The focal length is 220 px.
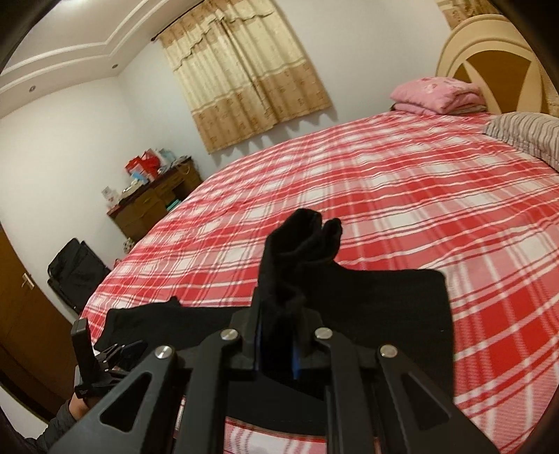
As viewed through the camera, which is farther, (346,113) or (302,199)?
(346,113)

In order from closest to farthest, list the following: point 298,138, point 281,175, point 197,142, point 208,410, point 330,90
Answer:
point 208,410 → point 281,175 → point 298,138 → point 330,90 → point 197,142

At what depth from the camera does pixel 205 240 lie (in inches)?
20.75

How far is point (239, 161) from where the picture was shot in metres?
1.45

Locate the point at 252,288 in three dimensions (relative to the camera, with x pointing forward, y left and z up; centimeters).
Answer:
(32.0, 3.2, -7.2)

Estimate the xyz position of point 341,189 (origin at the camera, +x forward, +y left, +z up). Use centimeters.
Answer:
(45.8, -15.4, 11.4)

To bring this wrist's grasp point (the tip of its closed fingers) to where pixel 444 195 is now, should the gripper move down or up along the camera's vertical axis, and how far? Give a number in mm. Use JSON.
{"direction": "up", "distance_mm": 117}

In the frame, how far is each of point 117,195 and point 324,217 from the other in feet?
7.92

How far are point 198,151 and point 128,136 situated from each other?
1.06 m

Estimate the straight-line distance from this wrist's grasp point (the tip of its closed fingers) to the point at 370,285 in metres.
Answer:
0.14

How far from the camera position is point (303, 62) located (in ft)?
4.86

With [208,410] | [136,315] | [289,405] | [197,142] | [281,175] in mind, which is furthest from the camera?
[197,142]

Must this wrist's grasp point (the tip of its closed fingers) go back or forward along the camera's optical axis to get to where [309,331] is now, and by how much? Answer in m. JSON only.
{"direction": "back", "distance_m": 0.047}

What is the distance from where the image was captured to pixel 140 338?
0.30 m

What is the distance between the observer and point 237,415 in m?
0.15

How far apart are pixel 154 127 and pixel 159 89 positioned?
1.833ft

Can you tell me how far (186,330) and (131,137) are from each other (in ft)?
9.79

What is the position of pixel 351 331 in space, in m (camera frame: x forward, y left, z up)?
(0.182, -0.074, -0.086)

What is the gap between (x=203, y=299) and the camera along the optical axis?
344 mm

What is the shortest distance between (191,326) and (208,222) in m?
0.39

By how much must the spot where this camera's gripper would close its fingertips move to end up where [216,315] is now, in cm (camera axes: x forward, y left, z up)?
(15.7, 8.2, -7.0)

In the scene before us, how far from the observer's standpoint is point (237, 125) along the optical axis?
2.11 metres

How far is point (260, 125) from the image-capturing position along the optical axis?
204.0 centimetres

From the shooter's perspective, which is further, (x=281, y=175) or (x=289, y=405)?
(x=281, y=175)

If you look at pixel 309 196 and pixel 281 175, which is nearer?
pixel 309 196

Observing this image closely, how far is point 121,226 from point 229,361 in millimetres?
2591

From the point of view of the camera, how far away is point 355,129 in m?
0.95
